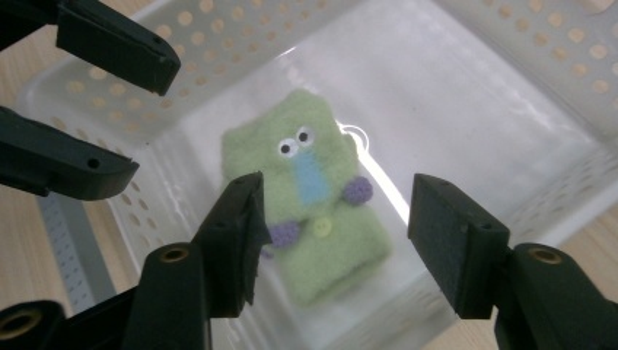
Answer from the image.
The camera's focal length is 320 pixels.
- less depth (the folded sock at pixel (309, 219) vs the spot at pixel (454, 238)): spot at pixel (454, 238)
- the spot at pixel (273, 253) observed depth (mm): 172
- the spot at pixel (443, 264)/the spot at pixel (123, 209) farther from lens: spot at pixel (123, 209)
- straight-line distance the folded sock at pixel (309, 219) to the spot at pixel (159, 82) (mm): 95
